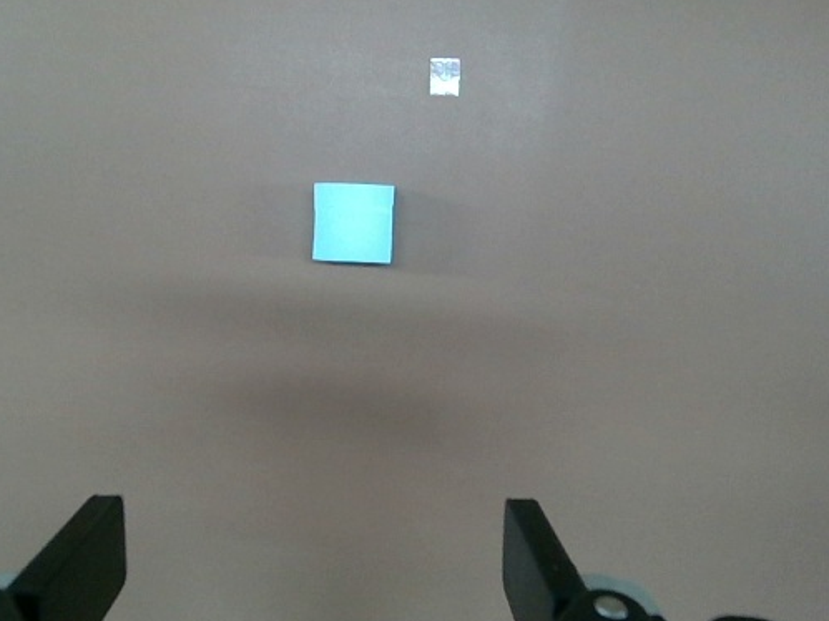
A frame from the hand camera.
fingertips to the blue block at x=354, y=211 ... 37.1 cm
